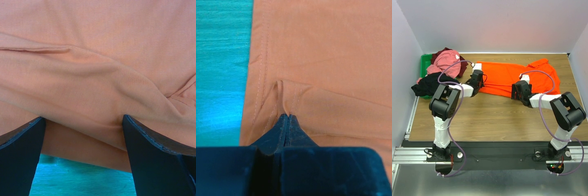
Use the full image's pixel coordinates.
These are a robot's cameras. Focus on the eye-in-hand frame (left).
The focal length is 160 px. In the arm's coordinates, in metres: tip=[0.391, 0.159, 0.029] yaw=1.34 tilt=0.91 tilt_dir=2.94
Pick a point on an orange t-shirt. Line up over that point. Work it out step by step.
Orange t-shirt: pixel (88, 61)
Spot straight below the gripper: (83, 120)
Offset right in the picture ≈ 0.006 m
Offset up in the picture ≈ 0.053 m
Picture right, in the arm's axes = (cos(yaw), sin(yaw)) = (cos(1.34), sin(1.34)) = (0.229, 0.973)
Picture up, in the arm's axes = (-sin(yaw), cos(yaw)) = (-0.973, 0.229)
Move = offset right * picture right + offset up * picture up = 0.006 * (0.229, 0.973) + 0.053 * (-0.973, 0.229) = (-0.050, 0.018) m
New position = tip + move = (0.391, 0.159) + (-0.050, 0.018) = (0.341, 0.177) m
Length of the move = sqrt((-0.050)^2 + 0.018^2) = 0.053 m
Lined up to begin with (within 0.02 m)? 0.053 >= 0.02, so no
